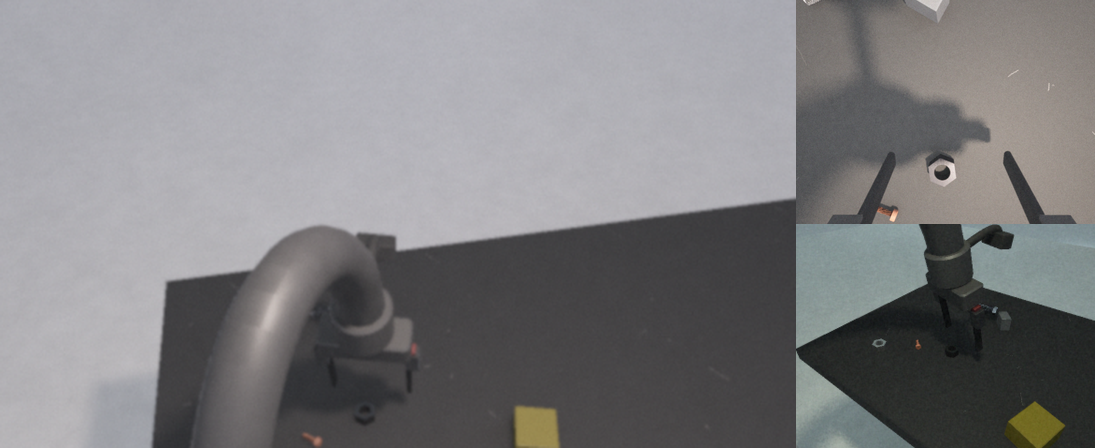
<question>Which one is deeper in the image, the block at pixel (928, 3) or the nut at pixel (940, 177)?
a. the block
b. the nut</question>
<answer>b</answer>
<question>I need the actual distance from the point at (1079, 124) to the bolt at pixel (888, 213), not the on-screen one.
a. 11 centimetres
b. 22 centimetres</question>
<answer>b</answer>
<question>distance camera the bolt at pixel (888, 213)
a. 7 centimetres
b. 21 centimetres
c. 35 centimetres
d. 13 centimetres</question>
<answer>b</answer>
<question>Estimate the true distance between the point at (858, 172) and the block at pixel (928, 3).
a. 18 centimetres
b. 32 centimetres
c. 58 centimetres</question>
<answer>a</answer>
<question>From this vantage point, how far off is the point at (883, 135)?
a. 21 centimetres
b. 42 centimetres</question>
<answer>a</answer>
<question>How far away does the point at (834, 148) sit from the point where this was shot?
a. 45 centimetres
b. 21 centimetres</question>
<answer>b</answer>
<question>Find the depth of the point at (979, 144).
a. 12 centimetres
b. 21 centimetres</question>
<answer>b</answer>
